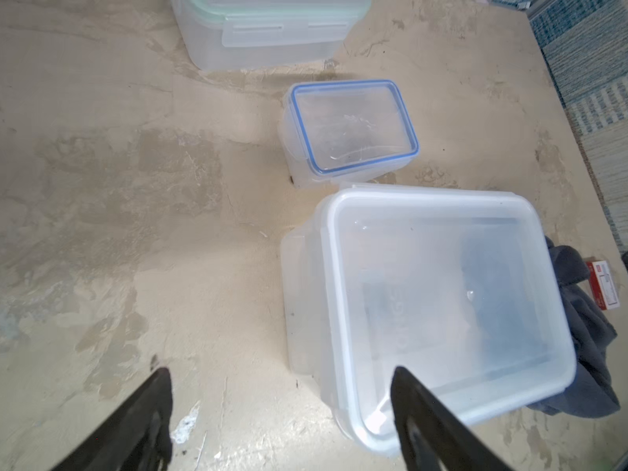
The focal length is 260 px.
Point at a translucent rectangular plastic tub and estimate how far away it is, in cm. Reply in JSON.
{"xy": [425, 263], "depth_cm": 18.1}
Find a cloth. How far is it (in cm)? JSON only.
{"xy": [587, 398], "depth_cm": 29.6}
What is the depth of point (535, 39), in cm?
53.6
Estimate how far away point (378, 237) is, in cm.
17.2
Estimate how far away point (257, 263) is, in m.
0.25
